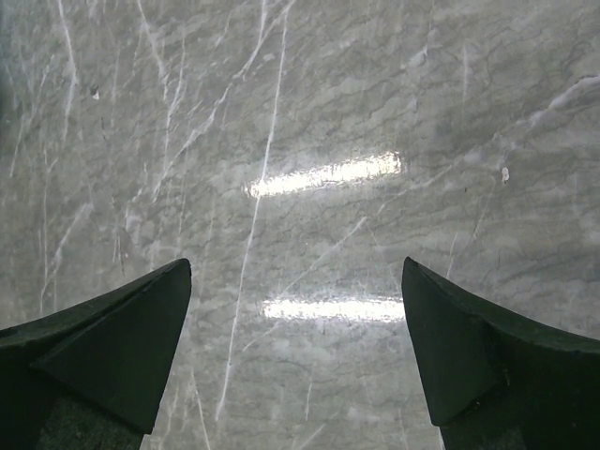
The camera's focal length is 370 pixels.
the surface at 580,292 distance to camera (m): 0.19
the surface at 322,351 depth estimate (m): 0.26
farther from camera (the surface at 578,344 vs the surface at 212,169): surface at 212,169
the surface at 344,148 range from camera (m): 0.24
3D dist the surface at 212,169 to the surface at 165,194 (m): 0.06
